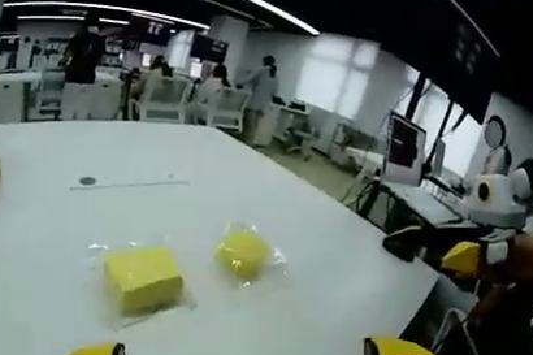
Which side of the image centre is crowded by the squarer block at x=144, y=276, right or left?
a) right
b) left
b) left

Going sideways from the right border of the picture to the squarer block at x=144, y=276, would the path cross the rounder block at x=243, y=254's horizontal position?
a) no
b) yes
b) yes

